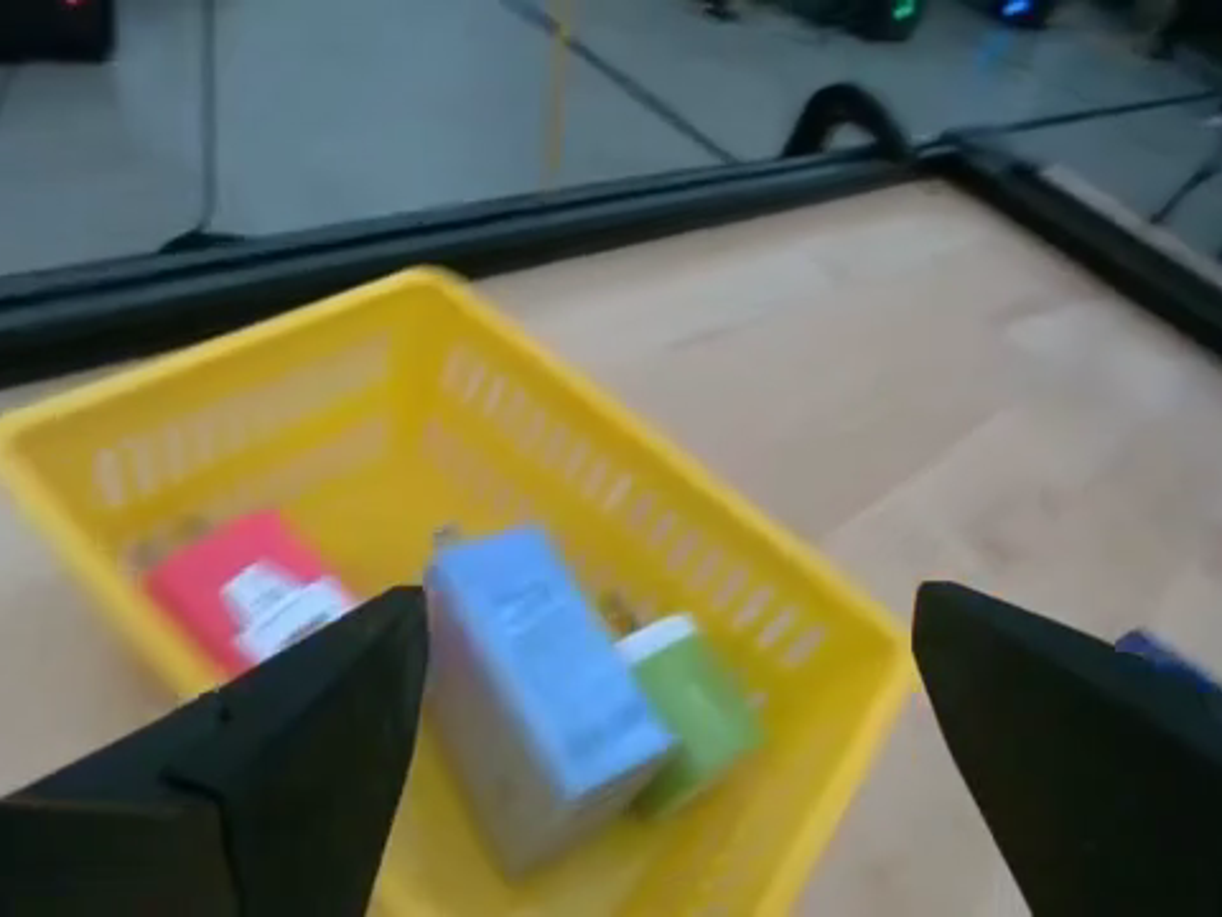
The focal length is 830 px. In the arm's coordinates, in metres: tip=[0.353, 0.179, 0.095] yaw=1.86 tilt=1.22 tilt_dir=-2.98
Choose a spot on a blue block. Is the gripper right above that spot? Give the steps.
Blue block: pixel (538, 673)
Going straight down, the gripper lands at: (538, 815)
Error right in the picture ~ -0.005 m
Error up in the picture ~ 0.022 m
Picture right, in the arm's axes = (cos(yaw), sin(yaw)) = (cos(1.86), sin(1.86)) = (-0.285, 0.958)
Picture up, in the arm's axes = (-sin(yaw), cos(yaw)) = (-0.958, -0.285)
Move = error right * picture right + error up * picture up = -0.005 * (-0.285, 0.958) + 0.022 * (-0.958, -0.285) = (-0.020, -0.011) m
New position = tip + move = (0.353, 0.179) + (-0.020, -0.011) = (0.333, 0.168) m
Length of the move = sqrt((-0.020)**2 + (-0.011)**2) = 0.023 m
Lined up (within 0.02 m)? 0.023 >= 0.02, so no
